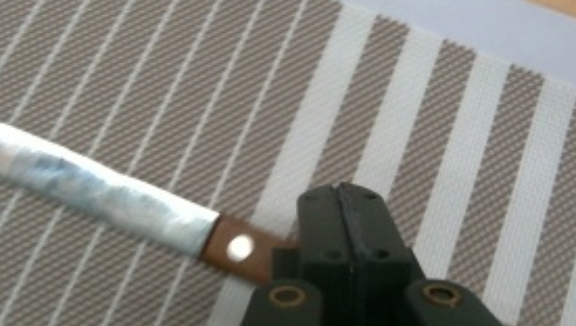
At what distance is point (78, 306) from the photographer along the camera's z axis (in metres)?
0.117

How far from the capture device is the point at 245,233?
116 mm

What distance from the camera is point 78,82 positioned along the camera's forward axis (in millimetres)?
138

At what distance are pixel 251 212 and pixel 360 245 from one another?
53 mm

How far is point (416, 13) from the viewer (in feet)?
0.495

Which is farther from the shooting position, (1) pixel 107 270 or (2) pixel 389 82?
(2) pixel 389 82

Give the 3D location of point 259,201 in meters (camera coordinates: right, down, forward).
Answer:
(-0.008, 0.011, 0.128)

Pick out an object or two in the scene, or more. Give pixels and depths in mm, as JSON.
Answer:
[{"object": "knife", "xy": [92, 191], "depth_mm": 127}]

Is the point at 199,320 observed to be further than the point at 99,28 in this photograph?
No

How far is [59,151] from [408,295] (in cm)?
10.7

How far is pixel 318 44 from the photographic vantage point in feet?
0.477

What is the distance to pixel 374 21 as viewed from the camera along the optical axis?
149 mm

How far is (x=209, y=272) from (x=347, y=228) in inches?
1.99

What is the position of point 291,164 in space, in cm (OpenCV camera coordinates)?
(0.1, 0.0, 13.2)

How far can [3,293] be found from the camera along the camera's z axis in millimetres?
118

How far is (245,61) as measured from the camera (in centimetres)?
14.3

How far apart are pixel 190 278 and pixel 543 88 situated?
12.2cm
